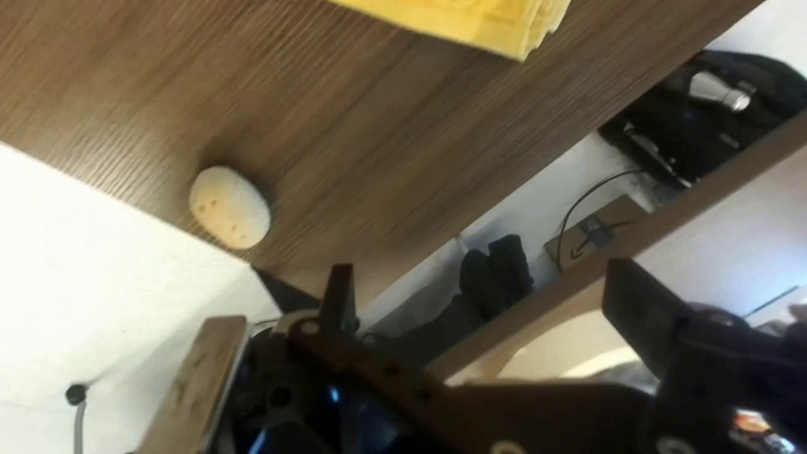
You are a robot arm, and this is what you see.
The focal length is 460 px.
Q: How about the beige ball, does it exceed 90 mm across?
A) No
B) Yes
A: A
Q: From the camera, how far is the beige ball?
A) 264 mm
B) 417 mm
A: A
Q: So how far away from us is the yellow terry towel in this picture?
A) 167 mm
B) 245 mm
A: B
